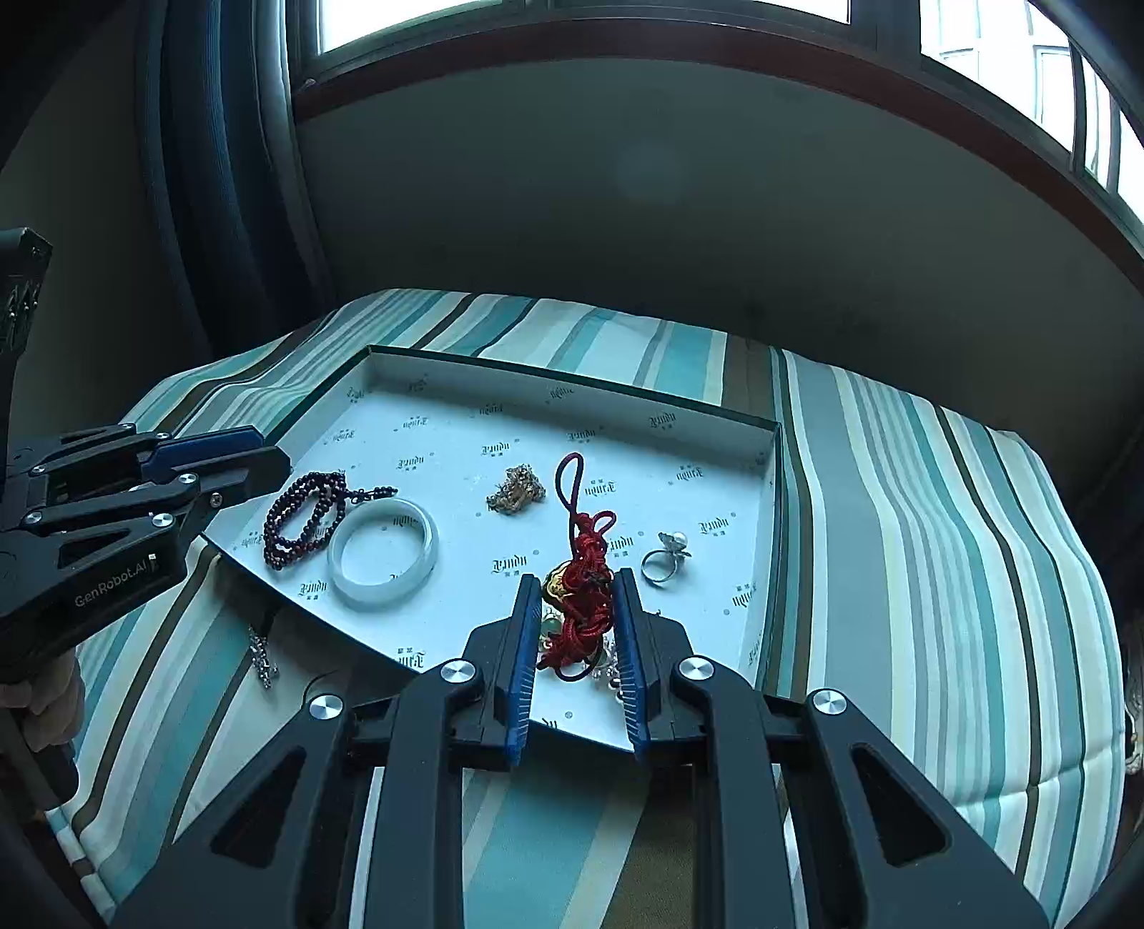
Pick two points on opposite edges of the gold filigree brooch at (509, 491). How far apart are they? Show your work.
Real size ≈ 3.5 cm
Edges: (486, 502), (538, 479)
Size in pixels = √((538 - 486)² + (502 - 479)²) = 57 px
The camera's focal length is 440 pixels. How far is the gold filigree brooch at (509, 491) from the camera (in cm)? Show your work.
Distance from the camera = focal length · real size / size in pixels = 440 · 3.5 / 57 = 27.0 cm
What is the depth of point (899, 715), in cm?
16.1
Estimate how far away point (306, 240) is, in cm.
68.6
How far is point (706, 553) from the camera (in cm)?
23.8
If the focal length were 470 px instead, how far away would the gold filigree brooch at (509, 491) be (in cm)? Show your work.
Distance from the camera = focal length · real size / size in pixels = 470 · 3.5 / 57 = 28.9 cm
